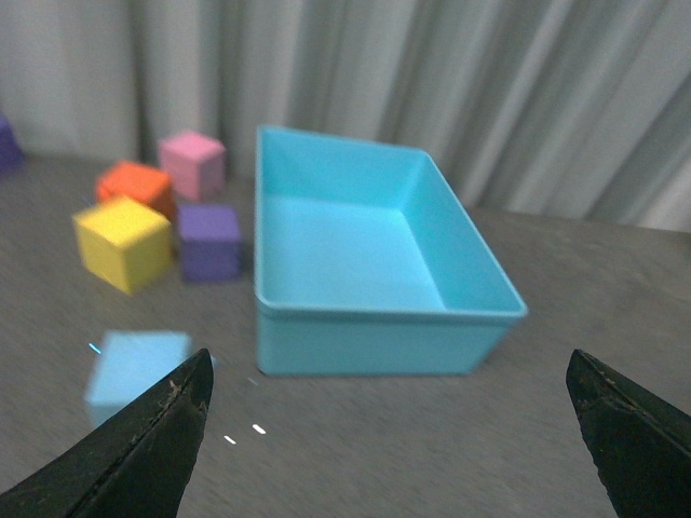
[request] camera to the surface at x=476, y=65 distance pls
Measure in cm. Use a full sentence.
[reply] The estimated depth of the surface at x=476, y=65 from the camera is 60.7 cm.
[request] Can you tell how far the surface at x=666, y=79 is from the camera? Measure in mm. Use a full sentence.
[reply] Along the camera's viewing axis, the surface at x=666, y=79 is 655 mm out.
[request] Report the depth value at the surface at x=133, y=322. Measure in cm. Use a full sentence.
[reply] The depth of the surface at x=133, y=322 is 39.7 cm.
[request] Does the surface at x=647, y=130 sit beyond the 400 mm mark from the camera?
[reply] Yes.
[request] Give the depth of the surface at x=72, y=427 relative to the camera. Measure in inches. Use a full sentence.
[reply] In camera coordinates, the surface at x=72, y=427 has a depth of 12.3 in.
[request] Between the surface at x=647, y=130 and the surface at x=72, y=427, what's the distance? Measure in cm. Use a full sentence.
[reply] Taking depth into account, the surface at x=647, y=130 and the surface at x=72, y=427 are 87.4 cm apart.
